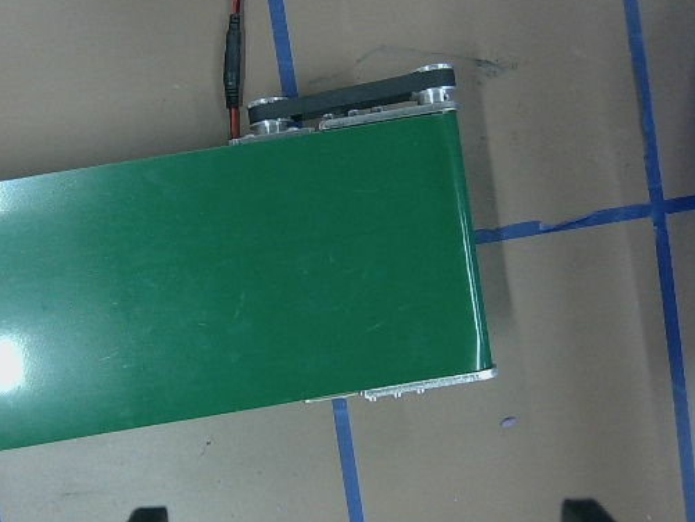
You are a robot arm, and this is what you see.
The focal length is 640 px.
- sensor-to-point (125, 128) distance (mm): 418
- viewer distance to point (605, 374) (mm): 455
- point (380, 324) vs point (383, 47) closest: point (380, 324)
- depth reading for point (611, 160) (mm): 449
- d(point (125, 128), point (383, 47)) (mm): 179
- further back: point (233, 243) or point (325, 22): point (325, 22)
